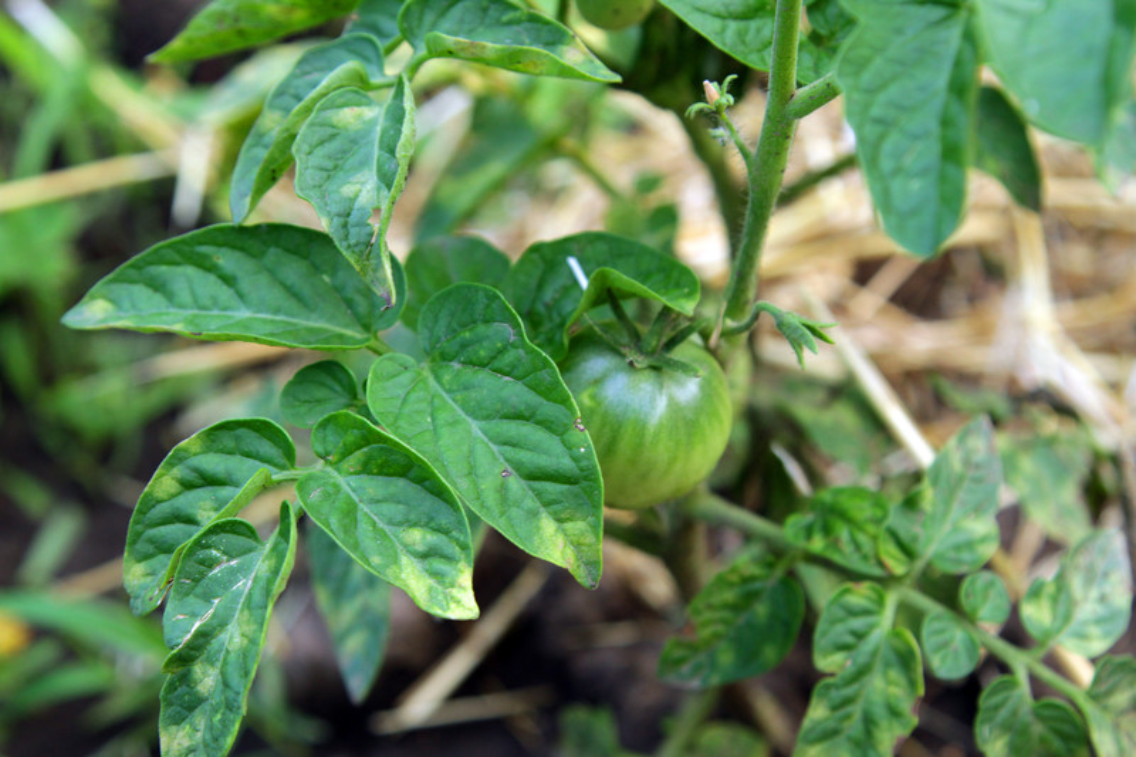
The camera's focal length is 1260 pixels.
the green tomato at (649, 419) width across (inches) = 2
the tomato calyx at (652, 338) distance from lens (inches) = 14
